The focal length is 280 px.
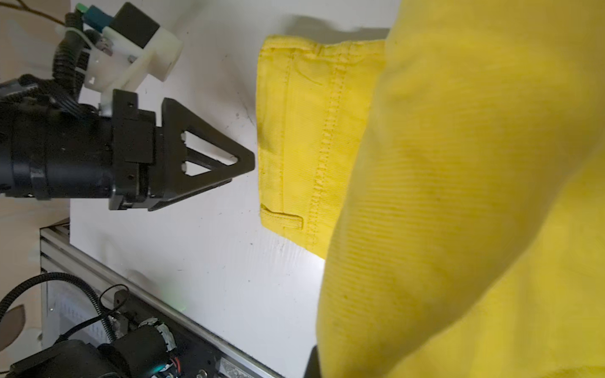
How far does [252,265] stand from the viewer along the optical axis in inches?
13.30

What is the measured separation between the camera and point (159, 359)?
0.389 metres

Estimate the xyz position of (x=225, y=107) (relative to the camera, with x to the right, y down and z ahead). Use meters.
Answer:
(-0.082, -0.083, 0.328)

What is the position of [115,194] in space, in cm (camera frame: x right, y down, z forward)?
(-11.4, 0.4, 19.1)

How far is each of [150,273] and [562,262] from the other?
0.477 m

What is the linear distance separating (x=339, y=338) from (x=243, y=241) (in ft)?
0.882

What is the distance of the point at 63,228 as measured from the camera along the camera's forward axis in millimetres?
575

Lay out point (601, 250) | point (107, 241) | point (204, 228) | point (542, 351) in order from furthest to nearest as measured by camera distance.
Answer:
point (107, 241), point (204, 228), point (542, 351), point (601, 250)

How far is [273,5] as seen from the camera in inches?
11.27

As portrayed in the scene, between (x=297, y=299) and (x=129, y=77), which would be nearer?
(x=129, y=77)

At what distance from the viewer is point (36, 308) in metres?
0.598

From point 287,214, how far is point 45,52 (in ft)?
1.623

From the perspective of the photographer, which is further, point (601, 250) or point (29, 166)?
point (29, 166)

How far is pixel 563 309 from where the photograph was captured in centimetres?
16.8

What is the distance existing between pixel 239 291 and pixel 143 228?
177 millimetres

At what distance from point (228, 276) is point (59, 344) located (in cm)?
19.2

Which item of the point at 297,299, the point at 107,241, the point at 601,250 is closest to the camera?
the point at 601,250

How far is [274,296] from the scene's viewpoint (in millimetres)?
328

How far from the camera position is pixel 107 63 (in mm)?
234

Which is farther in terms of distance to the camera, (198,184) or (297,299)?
(297,299)

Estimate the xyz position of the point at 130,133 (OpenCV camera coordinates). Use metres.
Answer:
(-0.109, -0.033, 0.198)

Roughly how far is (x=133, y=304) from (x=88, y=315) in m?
0.134

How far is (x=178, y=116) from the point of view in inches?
8.57
